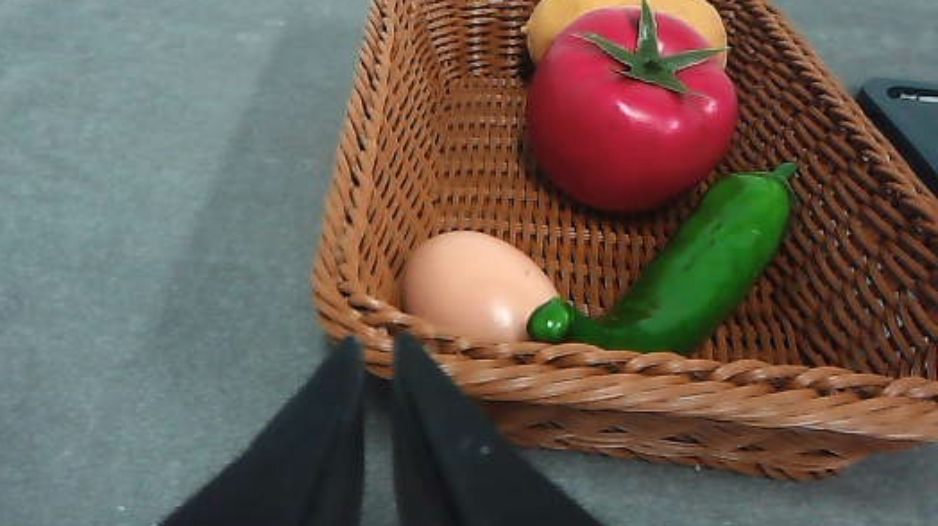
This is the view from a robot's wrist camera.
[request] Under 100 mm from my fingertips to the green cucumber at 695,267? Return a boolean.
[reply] False
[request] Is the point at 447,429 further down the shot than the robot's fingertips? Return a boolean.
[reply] True.
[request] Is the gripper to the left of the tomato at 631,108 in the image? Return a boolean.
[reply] True
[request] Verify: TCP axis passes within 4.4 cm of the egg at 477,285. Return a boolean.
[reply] False
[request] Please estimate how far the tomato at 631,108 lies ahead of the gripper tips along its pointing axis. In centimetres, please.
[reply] The tomato at 631,108 is 17.9 cm ahead.
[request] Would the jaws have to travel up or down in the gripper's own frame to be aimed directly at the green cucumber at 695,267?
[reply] The gripper should go down.
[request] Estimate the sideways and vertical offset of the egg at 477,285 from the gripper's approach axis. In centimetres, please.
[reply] The gripper should go 2.9 cm right and 4.9 cm down.
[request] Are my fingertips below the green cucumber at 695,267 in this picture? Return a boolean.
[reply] True.
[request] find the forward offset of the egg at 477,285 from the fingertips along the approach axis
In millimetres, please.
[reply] It's 112 mm.
